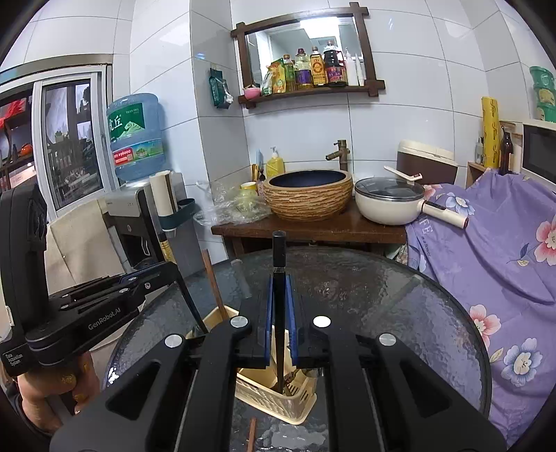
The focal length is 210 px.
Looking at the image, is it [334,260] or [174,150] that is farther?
[174,150]

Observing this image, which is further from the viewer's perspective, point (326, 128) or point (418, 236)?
point (326, 128)

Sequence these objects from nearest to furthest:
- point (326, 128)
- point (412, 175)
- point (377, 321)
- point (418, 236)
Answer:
point (377, 321) → point (418, 236) → point (412, 175) → point (326, 128)

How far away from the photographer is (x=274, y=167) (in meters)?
1.117

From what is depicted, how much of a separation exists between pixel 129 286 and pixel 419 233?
78.8 centimetres

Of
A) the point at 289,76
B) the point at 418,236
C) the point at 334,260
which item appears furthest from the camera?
the point at 289,76

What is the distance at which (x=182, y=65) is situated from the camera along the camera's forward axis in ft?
2.263

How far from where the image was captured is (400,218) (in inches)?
25.63

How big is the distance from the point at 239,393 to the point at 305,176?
3.140 ft

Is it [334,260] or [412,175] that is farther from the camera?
[412,175]

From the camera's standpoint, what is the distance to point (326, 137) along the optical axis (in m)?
1.033

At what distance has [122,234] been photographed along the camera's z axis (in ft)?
2.823

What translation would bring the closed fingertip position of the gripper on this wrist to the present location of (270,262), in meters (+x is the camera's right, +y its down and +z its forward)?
(-0.021, 0.074, 0.484)

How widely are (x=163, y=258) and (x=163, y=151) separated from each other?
1.640 ft

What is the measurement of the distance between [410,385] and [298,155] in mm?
1161

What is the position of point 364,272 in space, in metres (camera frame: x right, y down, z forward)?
(0.225, 0.124, 0.514)

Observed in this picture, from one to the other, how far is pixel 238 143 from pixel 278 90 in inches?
14.09

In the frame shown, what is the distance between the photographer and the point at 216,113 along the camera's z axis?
896 mm

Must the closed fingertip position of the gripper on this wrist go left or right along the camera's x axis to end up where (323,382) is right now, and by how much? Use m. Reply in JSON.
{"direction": "right", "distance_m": 0.071}

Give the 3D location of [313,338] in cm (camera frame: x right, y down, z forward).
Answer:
(1.4, 4.4, 7.3)

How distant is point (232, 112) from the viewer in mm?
1022

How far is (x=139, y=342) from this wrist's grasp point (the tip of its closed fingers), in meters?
0.445

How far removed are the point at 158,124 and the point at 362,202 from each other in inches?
37.11

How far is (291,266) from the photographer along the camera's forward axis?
1.924 ft

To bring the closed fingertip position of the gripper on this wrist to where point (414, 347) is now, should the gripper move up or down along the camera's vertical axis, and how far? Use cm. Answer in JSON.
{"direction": "down", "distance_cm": 18.6}

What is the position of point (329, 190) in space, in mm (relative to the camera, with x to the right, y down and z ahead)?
(186, -122, 747)

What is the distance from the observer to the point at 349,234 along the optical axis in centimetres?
71.4
